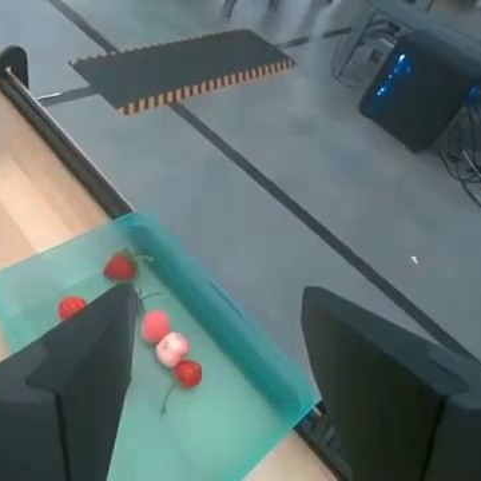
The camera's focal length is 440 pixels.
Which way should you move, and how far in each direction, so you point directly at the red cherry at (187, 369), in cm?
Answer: 0.3 to the left, 20.7 down
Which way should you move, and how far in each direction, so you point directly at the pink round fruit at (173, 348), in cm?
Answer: 1.7 to the left, 18.9 down
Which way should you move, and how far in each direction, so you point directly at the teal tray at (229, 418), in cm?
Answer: 3.6 to the right, 24.7 down
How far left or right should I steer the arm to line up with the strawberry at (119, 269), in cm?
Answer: 7.5 to the left
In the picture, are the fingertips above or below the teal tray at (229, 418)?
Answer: above
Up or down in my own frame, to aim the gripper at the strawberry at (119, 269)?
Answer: down
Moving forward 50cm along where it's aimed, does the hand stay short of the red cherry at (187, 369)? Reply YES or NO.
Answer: NO
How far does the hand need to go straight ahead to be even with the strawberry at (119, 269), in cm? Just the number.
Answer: 33.1
